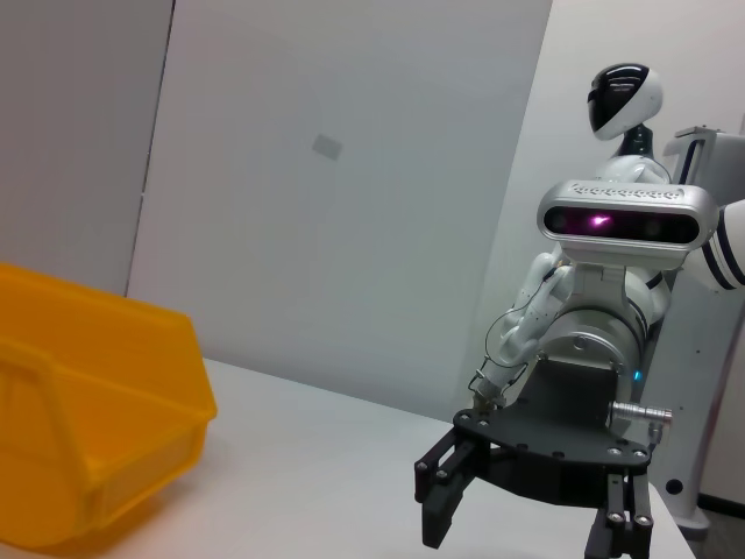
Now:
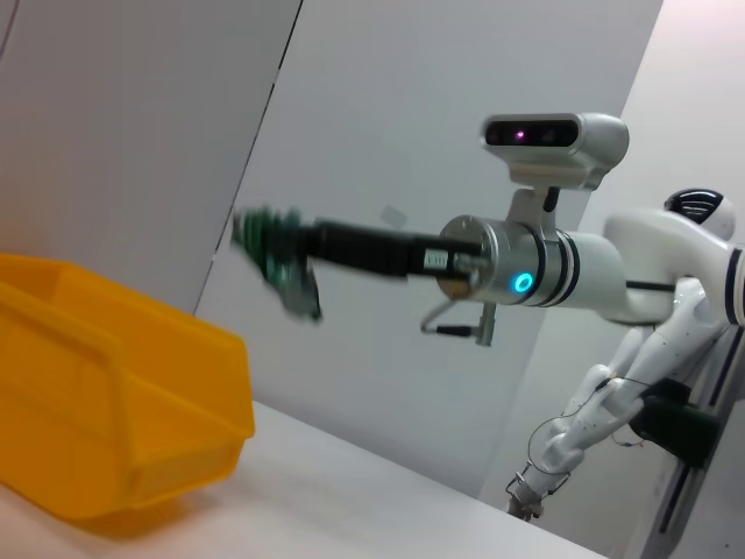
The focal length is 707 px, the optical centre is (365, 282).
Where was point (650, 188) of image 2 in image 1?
[575, 68]
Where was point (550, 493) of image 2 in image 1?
[510, 384]
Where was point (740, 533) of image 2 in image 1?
[693, 395]
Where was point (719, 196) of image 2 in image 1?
[645, 69]
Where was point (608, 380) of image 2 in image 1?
[554, 269]
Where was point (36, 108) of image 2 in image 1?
out of view
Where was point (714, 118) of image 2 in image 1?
out of view
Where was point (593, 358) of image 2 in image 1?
[536, 247]
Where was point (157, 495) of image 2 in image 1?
[123, 505]
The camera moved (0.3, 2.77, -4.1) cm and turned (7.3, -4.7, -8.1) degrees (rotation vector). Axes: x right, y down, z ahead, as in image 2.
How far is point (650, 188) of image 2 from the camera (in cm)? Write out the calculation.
Same point in image 1: (575, 68)
Lens distortion: small
Corrected for the turn = (575, 68) rotated by (-7.3, 4.7, 8.1) degrees = (655, 194)
Parallax in y = 194 − 188 = 6 px, too small to triangulate
Depth ≈ 221.0 cm
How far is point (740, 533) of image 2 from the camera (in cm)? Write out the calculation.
Same point in image 1: (693, 395)
Lens distortion: small
Corrected for the turn = (693, 395) rotated by (-7.3, 4.7, 8.1) degrees = (752, 550)
Parallax in y = 550 − 533 = 17 px
Pixels from centre = 550 − 282 = 268 px
Depth = (focal length × move down − pixels from centre × move ahead) ÷ parallax = (707 × 2.77 − 268 × (-4.1)) ÷ 17 = (1958.39 − (-1098.8)) ÷ 17 = 3057.19 ÷ 17 = 179.8 cm
